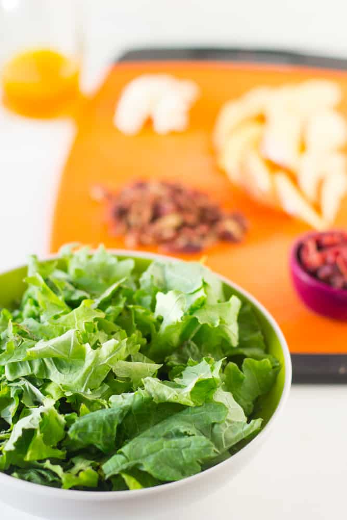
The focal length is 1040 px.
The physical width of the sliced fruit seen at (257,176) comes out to 2 centimetres.
